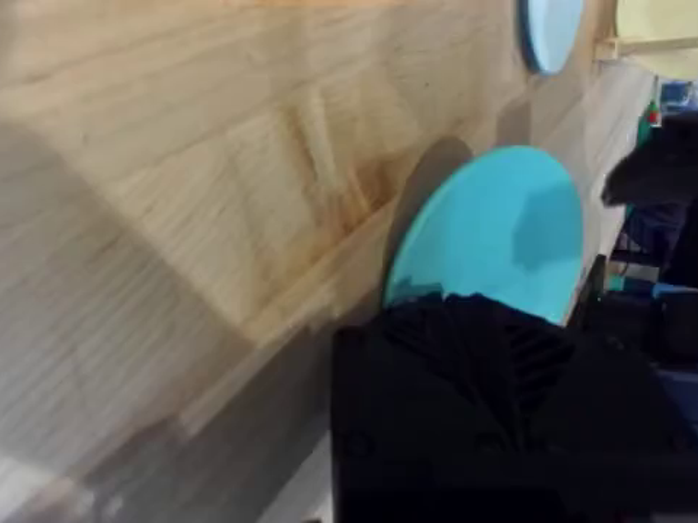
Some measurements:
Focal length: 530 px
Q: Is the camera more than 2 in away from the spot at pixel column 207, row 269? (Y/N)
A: Y
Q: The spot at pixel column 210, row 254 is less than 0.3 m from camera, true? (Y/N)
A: Y
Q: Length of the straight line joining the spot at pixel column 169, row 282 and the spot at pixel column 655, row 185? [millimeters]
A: roughly 253 mm
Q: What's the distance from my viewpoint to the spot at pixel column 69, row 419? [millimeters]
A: roughly 94 mm
